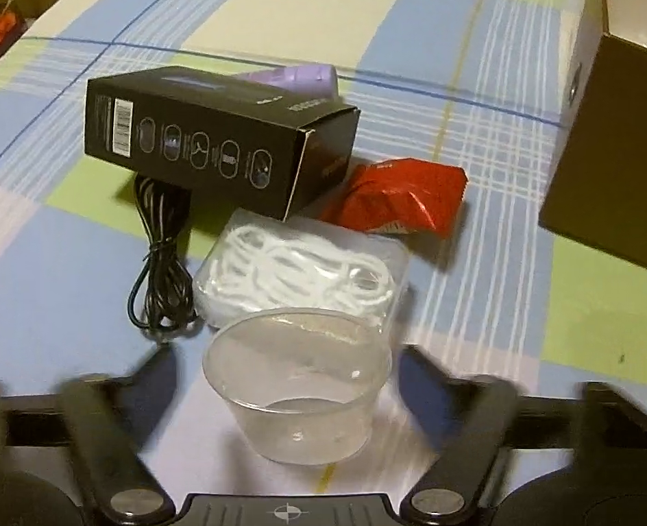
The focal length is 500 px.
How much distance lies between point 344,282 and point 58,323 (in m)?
0.15

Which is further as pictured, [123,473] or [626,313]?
[626,313]

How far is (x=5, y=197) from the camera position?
0.957 ft

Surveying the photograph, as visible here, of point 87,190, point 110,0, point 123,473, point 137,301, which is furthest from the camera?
point 110,0

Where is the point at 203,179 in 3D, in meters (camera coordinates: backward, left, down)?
(-0.231, 0.056, -0.039)

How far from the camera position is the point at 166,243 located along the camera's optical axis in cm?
24.8

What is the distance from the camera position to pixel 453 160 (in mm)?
298

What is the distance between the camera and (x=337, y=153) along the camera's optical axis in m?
0.25

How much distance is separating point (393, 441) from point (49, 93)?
363 millimetres

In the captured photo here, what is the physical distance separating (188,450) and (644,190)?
0.788ft

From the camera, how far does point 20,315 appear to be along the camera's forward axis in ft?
0.79

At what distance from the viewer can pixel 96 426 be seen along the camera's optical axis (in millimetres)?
75

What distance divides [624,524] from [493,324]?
0.19m

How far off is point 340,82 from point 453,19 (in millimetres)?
134

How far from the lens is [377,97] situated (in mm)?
332

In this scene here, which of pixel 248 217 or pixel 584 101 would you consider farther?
pixel 248 217

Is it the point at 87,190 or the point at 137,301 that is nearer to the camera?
the point at 137,301

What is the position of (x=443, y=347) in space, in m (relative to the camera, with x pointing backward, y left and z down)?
(-0.229, -0.055, 0.039)

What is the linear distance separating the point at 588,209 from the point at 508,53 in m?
0.18

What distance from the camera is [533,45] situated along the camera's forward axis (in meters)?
0.37

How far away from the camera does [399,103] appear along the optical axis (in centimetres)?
32.8

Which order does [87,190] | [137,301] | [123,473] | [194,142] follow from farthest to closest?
[87,190] → [137,301] → [194,142] → [123,473]

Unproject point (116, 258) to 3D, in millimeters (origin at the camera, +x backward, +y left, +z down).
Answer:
(-262, 112, -2)
